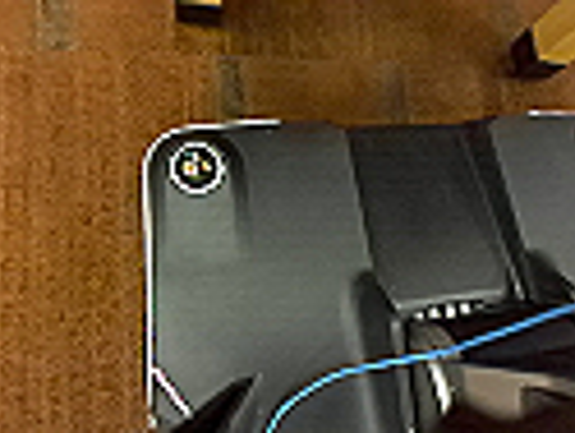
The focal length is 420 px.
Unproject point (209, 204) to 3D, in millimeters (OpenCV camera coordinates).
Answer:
(-82, -12, 450)

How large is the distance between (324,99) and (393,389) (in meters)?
0.580

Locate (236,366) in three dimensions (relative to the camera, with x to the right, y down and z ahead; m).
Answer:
(-0.048, 0.144, 0.407)

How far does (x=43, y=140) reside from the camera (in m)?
0.727

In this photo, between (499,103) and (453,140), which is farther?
(499,103)

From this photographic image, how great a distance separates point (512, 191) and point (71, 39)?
30.03 inches

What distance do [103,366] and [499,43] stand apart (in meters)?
1.002

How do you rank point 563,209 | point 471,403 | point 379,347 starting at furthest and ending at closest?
point 563,209 → point 379,347 → point 471,403

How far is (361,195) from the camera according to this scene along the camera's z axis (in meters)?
0.506

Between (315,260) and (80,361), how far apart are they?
45.3 centimetres

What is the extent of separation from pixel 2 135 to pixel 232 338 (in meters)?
0.571

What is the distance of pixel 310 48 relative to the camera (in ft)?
2.709

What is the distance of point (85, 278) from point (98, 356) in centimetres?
12.4

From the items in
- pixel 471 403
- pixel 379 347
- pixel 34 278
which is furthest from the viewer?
pixel 34 278

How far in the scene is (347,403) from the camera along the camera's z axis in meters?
0.395

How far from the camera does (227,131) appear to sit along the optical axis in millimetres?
479

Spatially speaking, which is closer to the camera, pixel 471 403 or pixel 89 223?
pixel 471 403

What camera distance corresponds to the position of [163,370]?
1.318ft

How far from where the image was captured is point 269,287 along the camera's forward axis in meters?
0.430

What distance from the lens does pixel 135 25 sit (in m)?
0.783

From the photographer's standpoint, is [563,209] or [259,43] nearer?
[563,209]

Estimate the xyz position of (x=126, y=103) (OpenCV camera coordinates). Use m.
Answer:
(-0.279, -0.197, 0.754)

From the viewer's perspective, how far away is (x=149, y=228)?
43.9 centimetres
